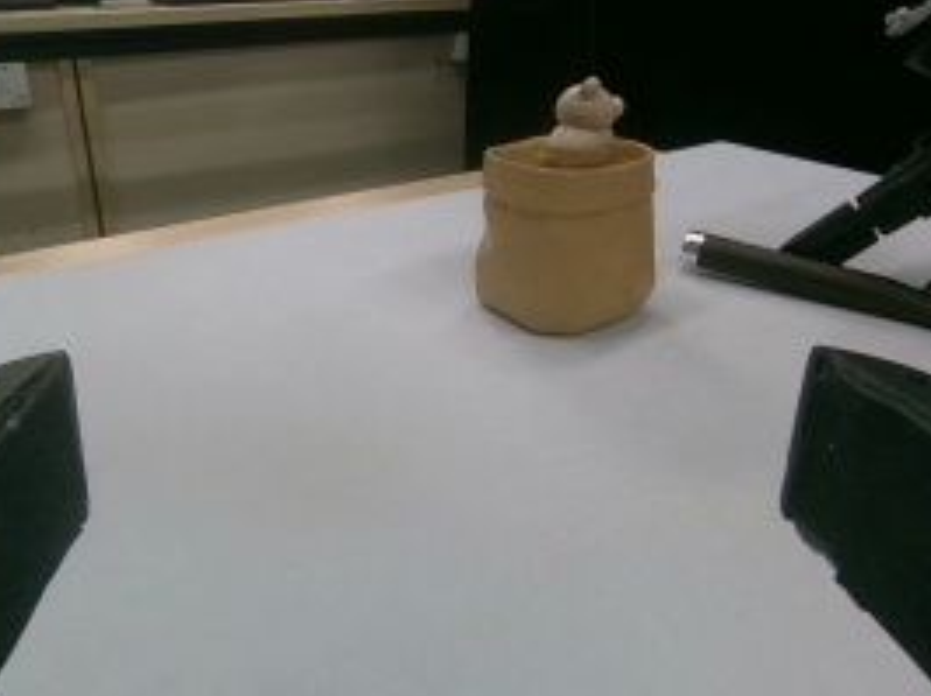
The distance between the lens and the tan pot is 32.8 centimetres.
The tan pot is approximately 7.5 centimetres in width.
